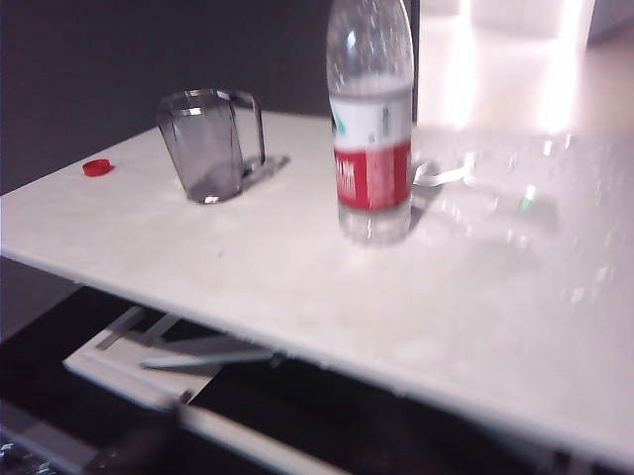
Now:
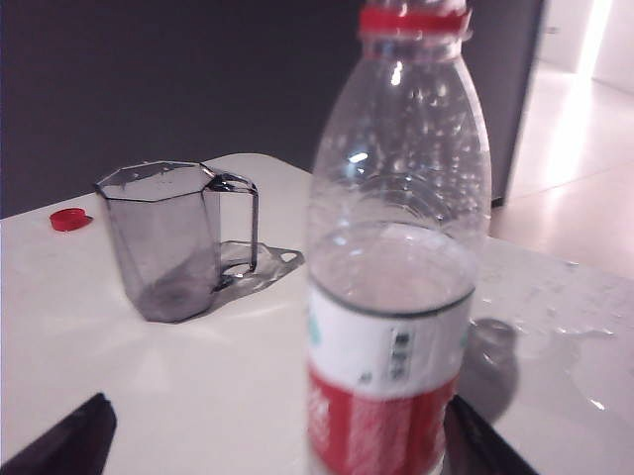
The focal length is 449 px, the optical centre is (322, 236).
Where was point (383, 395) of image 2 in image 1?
[381, 146]
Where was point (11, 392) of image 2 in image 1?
[138, 247]
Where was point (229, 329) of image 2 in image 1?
[260, 197]
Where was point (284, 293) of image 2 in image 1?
[286, 176]
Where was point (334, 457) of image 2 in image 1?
[360, 196]
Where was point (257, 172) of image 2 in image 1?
hidden
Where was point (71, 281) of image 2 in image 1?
[130, 198]
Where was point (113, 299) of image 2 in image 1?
[169, 200]
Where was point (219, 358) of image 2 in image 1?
[262, 209]
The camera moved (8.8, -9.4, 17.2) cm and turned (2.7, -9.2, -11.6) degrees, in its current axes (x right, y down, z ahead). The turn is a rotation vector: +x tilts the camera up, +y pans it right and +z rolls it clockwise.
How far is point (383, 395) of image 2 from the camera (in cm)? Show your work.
Match in image 1: (381, 146)
Lens distortion: small
With the camera's turn undone = (381, 146) rotated by (-2.7, 9.2, 11.6) degrees = (471, 186)
Shift in y = 186 − 395 = -209 px
Pixels from centre = 186 − 236 = -50 px
Depth = (focal length × move down − pixels from centre × move ahead) ÷ shift = (449 × (-9.4) − (-50) × 17.2) ÷ (-209) = (-4220.6 − (-860)) ÷ (-209) = -3360.6 ÷ (-209) = 16.1 cm
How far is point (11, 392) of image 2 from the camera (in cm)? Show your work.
Match in image 1: (138, 247)
Lens distortion: small
With the camera's turn undone = (138, 247) rotated by (-2.7, 9.2, 11.6) degrees = (217, 239)
Shift in x = 217 − 11 = 206 px
Pixels from centre = 217 − 322 = -105 px
Depth = (focal length × move right − pixels from centre × move ahead) ÷ shift = (449 × 8.8 − (-105) × 17.2) ÷ 206 = (3951.2 − (-1806)) ÷ 206 = 5757.2 ÷ 206 = 27.9 cm
